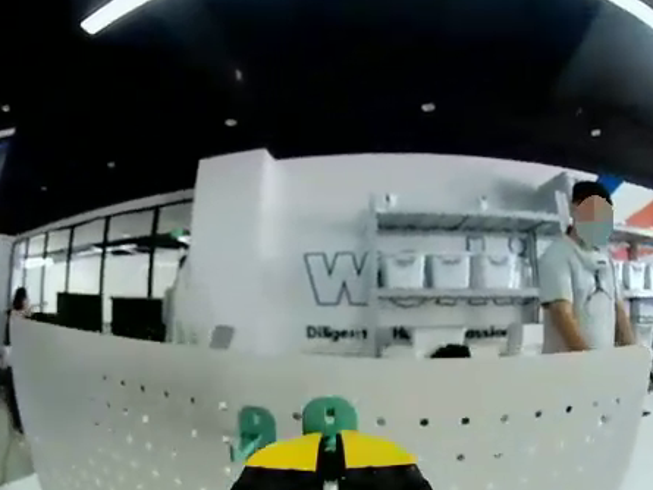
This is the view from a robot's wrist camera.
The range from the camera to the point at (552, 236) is 2.32m.
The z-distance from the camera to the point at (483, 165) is 2.64m.
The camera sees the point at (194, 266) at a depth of 2.66m.
